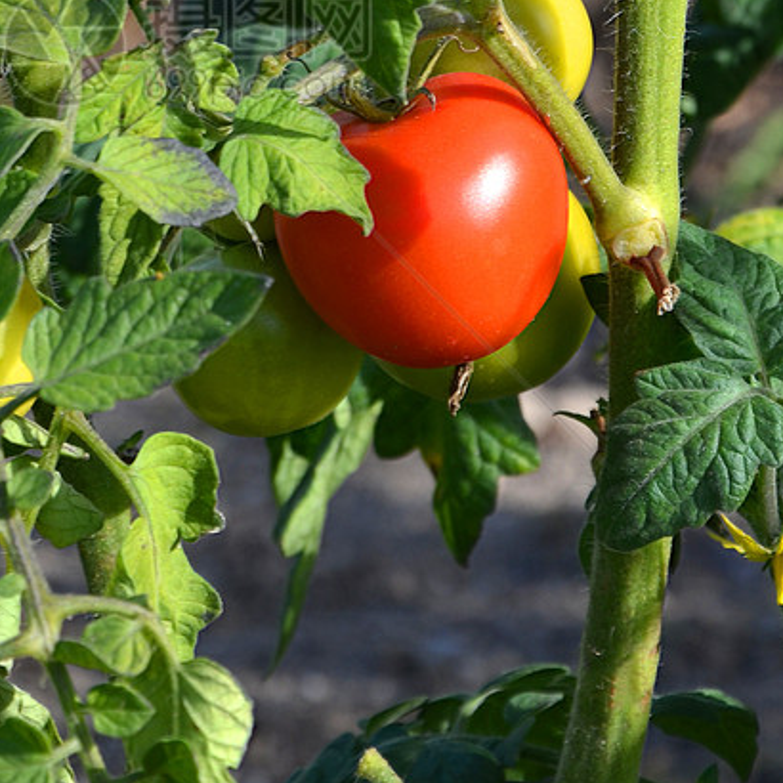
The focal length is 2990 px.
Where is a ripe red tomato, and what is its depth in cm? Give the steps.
Location: (440, 228)
Edge pixels: (356, 342), (528, 105)
Apparent size = sqrt((528 - 356)^2 + (342 - 105)^2) = 293 px
Real size: about 6.9 cm
Distance = focal length * real size / apparent size = 2990 * 6.9 / 293 = 70.4 cm
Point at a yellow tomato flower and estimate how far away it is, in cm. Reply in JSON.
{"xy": [778, 552], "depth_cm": 74.1}
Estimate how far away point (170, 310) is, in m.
0.607
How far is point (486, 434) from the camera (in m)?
0.883
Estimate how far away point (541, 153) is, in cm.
71.4
